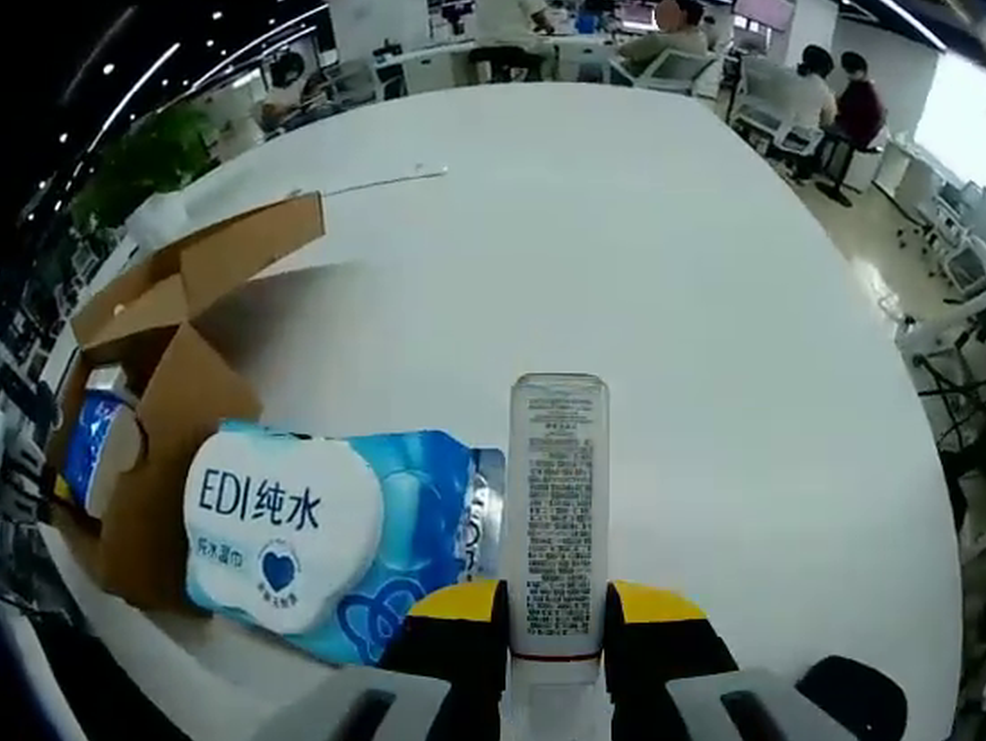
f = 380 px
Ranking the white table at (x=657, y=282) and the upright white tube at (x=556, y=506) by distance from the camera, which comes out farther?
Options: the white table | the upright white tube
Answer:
the white table
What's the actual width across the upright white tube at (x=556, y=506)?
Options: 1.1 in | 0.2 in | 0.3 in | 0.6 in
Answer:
1.1 in
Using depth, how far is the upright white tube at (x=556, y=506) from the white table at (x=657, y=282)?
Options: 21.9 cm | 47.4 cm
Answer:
21.9 cm
